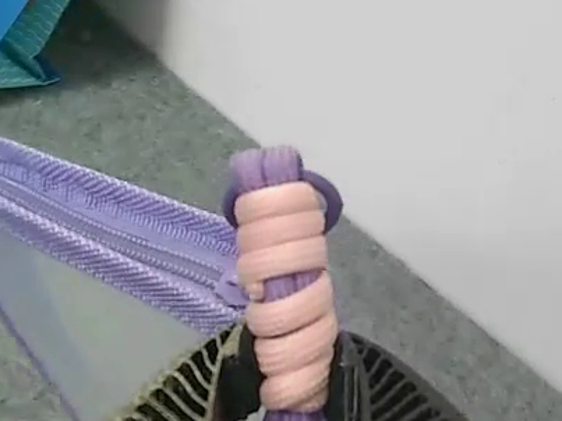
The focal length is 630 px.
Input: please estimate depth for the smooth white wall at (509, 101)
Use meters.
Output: 0.37
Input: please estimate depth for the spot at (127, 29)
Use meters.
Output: 0.60
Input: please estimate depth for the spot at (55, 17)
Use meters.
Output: 0.48
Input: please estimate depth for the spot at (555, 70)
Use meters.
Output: 0.35
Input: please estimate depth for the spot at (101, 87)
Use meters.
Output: 0.55
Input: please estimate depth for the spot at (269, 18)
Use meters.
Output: 0.47
